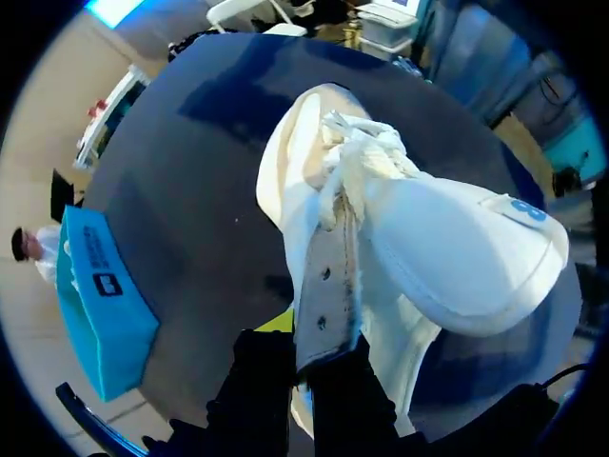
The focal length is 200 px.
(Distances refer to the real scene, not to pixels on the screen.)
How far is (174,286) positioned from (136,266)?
126mm

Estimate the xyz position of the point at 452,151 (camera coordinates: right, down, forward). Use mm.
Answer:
(222, -120, 218)

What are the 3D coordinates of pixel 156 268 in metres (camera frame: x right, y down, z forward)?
(-0.257, 0.063, 0.283)

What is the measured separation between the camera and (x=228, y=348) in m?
0.244

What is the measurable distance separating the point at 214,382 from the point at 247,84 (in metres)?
0.534

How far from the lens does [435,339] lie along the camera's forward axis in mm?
196

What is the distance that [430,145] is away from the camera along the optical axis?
0.226 m

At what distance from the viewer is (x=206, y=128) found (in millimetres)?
298

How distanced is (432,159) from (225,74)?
0.436 m

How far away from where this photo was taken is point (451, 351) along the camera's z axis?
7.35 inches

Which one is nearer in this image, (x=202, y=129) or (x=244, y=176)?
(x=244, y=176)

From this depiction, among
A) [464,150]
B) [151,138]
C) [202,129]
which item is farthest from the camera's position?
[151,138]

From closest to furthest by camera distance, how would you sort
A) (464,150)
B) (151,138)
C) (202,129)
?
(464,150), (202,129), (151,138)

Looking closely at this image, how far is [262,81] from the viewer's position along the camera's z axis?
29.1 centimetres

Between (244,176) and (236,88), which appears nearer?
(244,176)

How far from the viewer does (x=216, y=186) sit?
0.276 m

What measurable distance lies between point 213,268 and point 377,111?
0.330m

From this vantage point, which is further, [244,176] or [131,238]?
[131,238]

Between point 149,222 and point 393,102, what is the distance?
46.9 cm

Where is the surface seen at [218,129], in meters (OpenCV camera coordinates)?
(-0.144, -0.177, 0.291)

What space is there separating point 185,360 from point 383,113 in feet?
1.688

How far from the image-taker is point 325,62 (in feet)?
0.899

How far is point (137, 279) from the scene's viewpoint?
0.291 m
